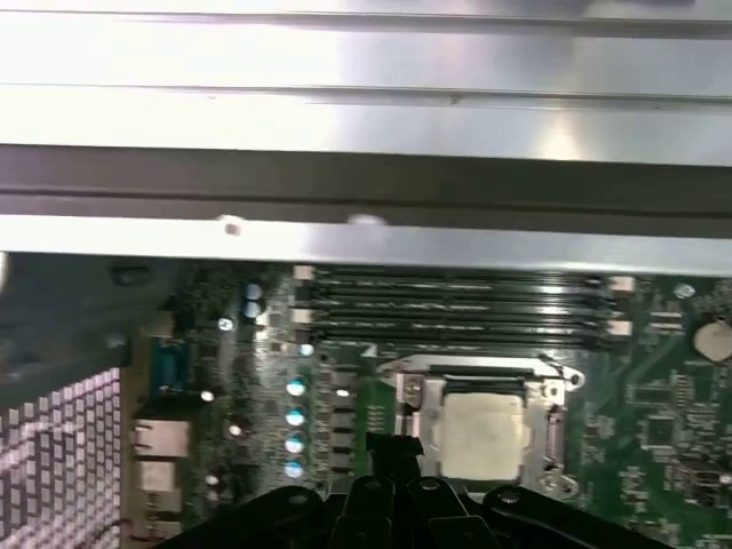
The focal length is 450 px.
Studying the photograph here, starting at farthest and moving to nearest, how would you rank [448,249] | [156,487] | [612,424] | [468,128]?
[468,128]
[612,424]
[156,487]
[448,249]

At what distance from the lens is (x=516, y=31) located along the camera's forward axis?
24.8cm

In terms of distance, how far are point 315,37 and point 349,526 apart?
0.245 meters

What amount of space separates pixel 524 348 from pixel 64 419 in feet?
0.661

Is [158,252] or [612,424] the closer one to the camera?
[158,252]

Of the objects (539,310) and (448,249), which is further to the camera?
(539,310)

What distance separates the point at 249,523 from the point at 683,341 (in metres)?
0.229

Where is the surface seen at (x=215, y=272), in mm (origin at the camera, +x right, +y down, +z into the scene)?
(-77, -4, 231)

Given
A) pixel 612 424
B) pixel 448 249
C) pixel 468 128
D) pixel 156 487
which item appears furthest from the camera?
pixel 468 128

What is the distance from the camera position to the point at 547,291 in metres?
0.227

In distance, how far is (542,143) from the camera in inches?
9.98

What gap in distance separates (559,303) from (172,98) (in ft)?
0.775

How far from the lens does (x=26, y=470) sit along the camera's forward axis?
14.4 cm

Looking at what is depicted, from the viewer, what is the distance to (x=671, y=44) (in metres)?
0.247

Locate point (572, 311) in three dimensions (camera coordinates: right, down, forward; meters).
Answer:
(0.104, 0.016, 0.226)

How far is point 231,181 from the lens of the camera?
79mm

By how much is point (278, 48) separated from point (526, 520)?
251 millimetres

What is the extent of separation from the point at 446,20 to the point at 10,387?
0.849ft

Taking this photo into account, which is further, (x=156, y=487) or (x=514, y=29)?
(x=514, y=29)

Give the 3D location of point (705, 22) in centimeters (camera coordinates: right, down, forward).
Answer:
(18.5, -14.1, 24.5)

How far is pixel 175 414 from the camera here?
21.1cm

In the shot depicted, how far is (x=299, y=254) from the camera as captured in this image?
79 mm

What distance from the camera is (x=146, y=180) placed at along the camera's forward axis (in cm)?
7.9
